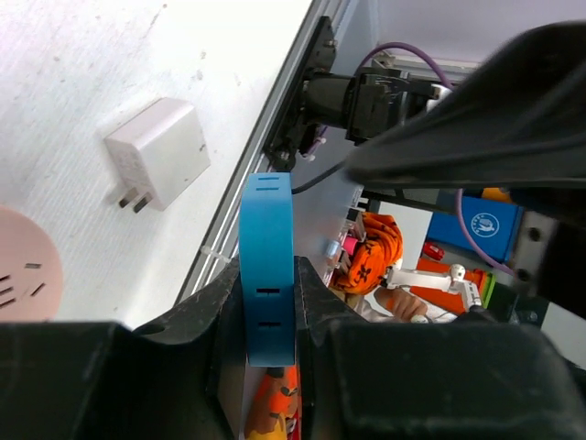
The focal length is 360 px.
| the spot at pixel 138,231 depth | 10.5 in. |
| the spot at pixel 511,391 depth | 1.2 in. |
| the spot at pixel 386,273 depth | 41.8 in. |
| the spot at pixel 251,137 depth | 14.9 in. |
